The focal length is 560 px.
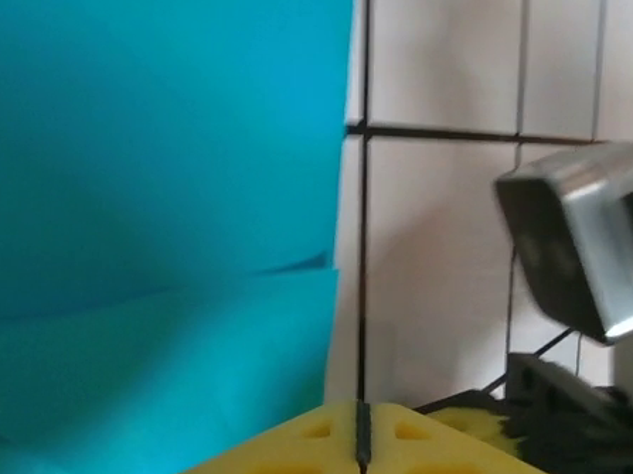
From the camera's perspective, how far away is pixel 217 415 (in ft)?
0.397

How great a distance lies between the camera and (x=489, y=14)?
191 millimetres

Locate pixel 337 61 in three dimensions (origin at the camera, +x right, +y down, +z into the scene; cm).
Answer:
(0.5, -4.3, 13.7)

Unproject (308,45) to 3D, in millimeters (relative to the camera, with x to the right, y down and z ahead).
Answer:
(-2, -44, 128)

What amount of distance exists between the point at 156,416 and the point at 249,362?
0.075 ft

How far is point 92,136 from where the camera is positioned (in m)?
0.096

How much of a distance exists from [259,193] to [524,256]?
0.077 meters

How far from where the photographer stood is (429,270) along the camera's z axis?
180 millimetres

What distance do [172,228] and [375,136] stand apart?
67 mm

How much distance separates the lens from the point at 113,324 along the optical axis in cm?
10.2

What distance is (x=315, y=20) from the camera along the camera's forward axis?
0.129 meters

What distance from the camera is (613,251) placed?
116mm

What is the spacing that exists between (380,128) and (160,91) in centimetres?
6.7

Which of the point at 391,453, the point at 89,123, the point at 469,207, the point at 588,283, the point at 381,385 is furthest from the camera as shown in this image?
the point at 469,207

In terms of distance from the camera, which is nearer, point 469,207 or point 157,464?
point 157,464

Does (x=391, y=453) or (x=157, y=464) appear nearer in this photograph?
(x=391, y=453)

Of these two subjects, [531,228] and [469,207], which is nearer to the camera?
[531,228]

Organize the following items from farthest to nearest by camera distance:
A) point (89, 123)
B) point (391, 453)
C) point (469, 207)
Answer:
point (469, 207) > point (89, 123) > point (391, 453)

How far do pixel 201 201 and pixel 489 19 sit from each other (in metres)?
0.134

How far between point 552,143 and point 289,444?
0.217 m

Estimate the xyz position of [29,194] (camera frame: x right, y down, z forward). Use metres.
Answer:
(-0.044, -0.007, 0.089)

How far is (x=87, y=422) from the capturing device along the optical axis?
0.100m

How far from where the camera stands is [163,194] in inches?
4.19
